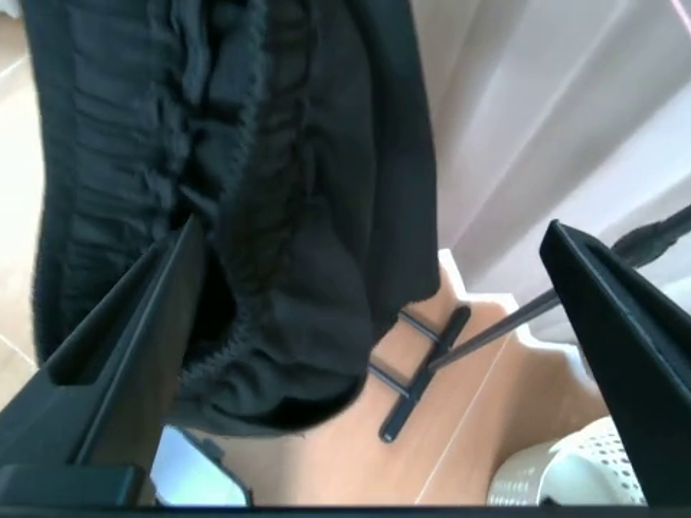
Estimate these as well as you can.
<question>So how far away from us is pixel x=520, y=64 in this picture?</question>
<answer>about 24.2 in</answer>
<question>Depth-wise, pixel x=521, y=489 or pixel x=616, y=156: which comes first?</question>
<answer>pixel x=616, y=156</answer>
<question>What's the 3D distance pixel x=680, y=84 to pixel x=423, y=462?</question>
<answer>about 38.4 in</answer>
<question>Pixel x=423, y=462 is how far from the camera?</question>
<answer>about 46.0 in</answer>
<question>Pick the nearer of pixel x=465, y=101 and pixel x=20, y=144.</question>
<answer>pixel x=465, y=101</answer>
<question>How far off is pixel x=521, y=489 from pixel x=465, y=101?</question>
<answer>about 30.5 in</answer>
